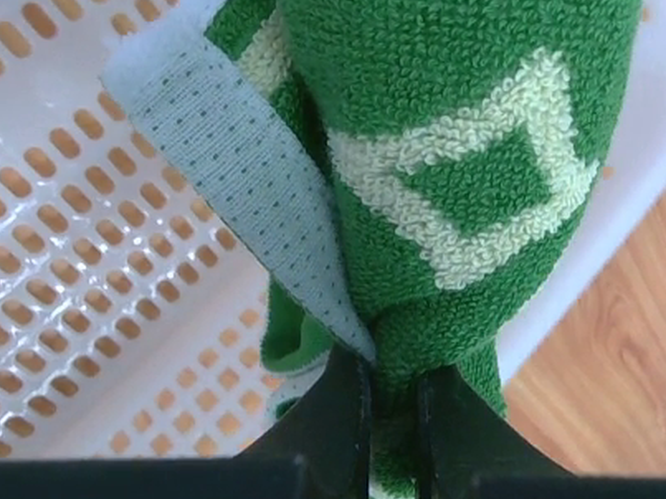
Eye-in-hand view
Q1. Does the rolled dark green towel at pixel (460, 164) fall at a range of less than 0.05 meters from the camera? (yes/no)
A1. no

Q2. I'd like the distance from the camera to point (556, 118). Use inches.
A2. 3.5 inches

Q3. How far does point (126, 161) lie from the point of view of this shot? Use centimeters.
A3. 22.3 centimeters

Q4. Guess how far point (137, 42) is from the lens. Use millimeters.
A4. 93 millimeters

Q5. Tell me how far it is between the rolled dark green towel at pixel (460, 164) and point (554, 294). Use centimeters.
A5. 13.1 centimeters

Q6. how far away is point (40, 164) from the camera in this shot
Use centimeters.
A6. 21.0 centimeters

